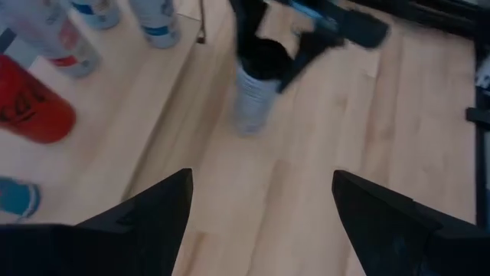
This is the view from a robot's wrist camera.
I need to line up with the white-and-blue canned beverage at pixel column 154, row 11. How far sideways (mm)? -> Close to 128 millimetres to the left.
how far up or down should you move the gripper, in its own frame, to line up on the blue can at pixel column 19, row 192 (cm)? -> You'd move 9.1 centimetres down.
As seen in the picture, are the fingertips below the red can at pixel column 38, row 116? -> Yes.
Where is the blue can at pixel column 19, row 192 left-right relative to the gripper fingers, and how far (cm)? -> Around 26.1 centimetres to the left.
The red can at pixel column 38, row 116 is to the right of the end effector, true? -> no
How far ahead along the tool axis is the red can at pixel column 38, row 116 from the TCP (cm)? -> Around 16.5 centimetres forward.
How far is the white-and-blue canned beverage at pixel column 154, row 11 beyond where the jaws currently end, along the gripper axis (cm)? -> Approximately 25.1 centimetres.
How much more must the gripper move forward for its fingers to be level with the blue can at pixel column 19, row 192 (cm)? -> 13.7 centimetres.
